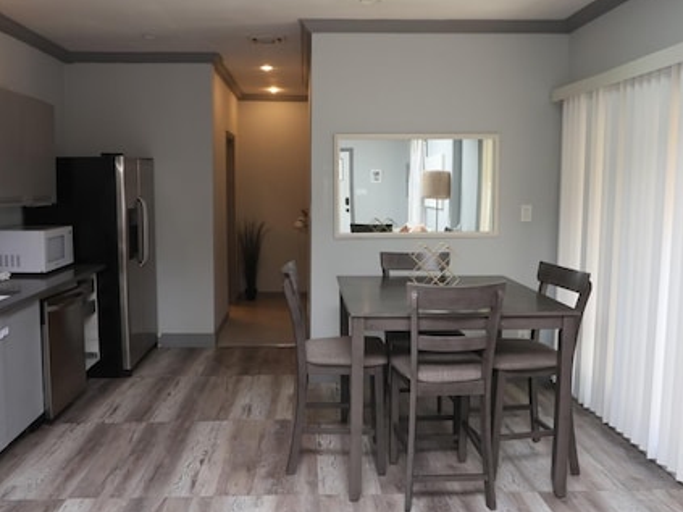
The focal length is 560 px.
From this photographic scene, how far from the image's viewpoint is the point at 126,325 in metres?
4.31

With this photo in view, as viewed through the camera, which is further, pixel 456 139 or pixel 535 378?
pixel 456 139

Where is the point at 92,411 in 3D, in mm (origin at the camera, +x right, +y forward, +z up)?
(-1637, 3688, -1015)

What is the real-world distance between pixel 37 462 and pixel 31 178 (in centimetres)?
181

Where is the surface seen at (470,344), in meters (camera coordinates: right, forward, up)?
(0.58, 2.56, -0.39)

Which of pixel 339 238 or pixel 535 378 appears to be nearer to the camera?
pixel 535 378

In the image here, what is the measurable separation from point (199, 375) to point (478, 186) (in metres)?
2.59

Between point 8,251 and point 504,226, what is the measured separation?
3.45 metres

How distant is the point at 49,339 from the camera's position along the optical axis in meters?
3.29

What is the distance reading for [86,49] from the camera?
464cm

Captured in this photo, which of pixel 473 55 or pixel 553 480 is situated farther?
pixel 473 55

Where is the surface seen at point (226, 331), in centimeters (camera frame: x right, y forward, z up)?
(-117, 572, -77)

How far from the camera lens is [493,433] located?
2.88m

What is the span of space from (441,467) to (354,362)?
849 mm

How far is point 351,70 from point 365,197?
3.06ft

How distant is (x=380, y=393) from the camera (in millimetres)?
2897

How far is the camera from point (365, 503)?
8.80ft

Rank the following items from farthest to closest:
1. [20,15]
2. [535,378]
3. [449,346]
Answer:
[20,15] → [535,378] → [449,346]

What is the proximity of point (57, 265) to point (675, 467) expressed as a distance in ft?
12.6

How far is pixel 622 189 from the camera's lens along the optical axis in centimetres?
327

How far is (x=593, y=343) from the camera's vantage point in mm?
3672

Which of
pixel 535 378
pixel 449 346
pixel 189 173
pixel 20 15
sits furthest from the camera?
pixel 189 173

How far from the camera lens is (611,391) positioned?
3.45 m
